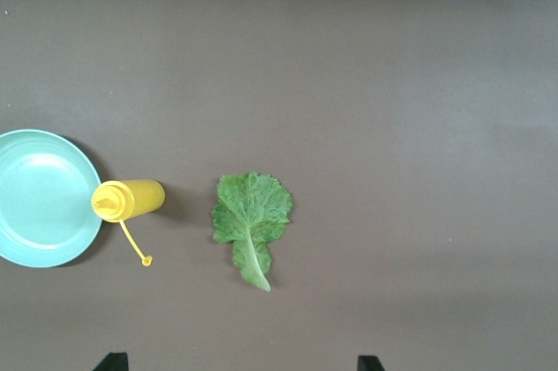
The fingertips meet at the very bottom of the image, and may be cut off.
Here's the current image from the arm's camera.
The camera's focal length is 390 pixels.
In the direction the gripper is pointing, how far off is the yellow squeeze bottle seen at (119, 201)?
I'd say 272 mm.
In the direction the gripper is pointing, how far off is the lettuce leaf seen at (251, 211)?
I'd say 405 mm.
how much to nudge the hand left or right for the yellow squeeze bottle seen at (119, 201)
It comes to 155 mm to the left.
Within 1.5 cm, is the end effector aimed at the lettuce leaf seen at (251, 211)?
no
